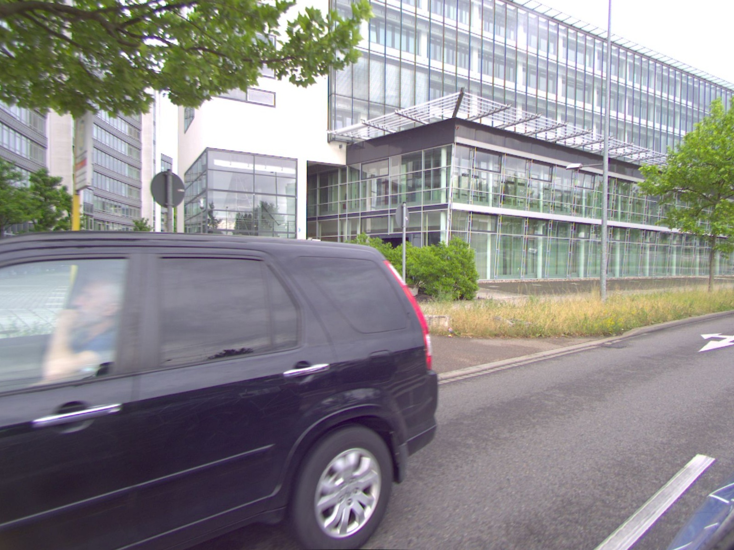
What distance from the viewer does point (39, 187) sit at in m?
40.0

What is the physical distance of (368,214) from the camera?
98.1 ft

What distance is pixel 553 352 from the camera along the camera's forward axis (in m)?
8.83

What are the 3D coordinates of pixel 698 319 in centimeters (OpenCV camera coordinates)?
(1058, 135, 1477)

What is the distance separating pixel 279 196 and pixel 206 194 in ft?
20.0

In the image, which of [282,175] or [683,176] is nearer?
[683,176]

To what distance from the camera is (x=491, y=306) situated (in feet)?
41.3

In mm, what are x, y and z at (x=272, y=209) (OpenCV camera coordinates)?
(-6791, -4558, 32472)

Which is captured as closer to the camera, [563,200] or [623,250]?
[563,200]

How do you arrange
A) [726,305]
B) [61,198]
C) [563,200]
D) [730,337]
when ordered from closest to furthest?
[730,337] → [726,305] → [563,200] → [61,198]

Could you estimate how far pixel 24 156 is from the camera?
48734 mm

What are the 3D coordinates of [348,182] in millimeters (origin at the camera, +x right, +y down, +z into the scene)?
(-1253, -6161, 31400)

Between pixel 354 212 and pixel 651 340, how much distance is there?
2246 centimetres

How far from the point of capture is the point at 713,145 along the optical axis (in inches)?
852

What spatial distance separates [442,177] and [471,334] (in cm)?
1740

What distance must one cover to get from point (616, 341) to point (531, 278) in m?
20.5

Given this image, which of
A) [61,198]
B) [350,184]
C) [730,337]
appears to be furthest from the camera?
[61,198]

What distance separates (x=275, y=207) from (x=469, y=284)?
698 inches

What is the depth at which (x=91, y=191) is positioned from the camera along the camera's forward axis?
62.3 metres

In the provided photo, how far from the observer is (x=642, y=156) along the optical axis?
36.0 m

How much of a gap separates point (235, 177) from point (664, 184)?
950 inches

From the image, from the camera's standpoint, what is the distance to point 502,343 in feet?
30.6

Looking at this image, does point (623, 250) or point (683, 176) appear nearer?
point (683, 176)
